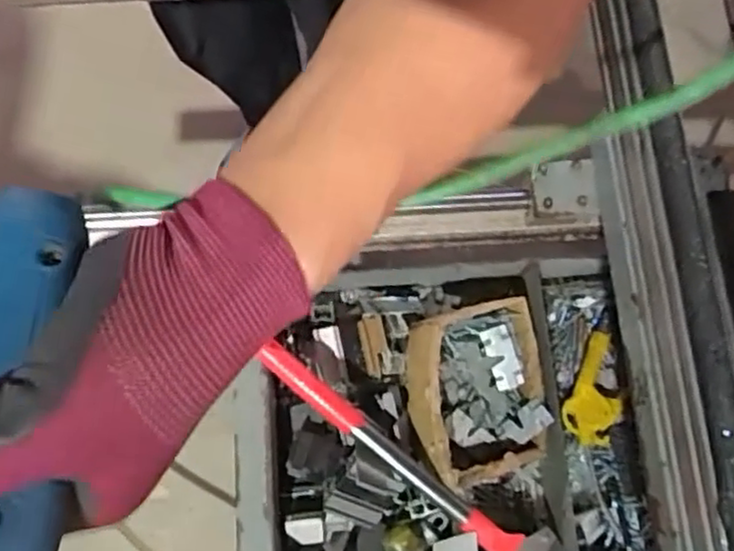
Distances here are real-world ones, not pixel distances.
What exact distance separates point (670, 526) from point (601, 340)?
0.328 metres

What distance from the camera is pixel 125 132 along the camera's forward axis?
1.340 metres

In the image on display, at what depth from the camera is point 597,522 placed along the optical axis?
76.1 centimetres

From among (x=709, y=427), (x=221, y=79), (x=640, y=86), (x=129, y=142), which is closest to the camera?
(x=709, y=427)

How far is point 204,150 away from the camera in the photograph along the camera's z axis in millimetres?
1397

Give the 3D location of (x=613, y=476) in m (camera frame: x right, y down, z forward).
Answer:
(0.282, 0.229, 0.782)

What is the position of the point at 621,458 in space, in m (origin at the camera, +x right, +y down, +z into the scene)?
(0.292, 0.211, 0.786)

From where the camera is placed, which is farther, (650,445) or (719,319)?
(650,445)

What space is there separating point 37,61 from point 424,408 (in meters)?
1.160

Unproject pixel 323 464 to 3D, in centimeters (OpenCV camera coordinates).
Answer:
(-4.7, 20.2, 73.3)

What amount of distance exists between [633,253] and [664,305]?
5.6 cm

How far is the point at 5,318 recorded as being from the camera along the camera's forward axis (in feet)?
0.779

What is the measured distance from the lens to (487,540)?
68.0cm

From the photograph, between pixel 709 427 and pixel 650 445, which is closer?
pixel 709 427

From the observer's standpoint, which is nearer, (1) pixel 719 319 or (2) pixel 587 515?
(1) pixel 719 319

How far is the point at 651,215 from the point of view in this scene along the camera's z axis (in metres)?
0.501

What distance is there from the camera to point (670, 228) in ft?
1.582

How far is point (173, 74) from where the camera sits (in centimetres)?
139.8

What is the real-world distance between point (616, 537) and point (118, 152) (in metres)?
1.088

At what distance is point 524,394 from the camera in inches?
29.29

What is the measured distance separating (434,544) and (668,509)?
0.946 ft

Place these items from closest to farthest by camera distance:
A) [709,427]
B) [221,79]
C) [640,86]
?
[709,427]
[640,86]
[221,79]

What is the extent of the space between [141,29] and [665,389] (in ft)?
4.136
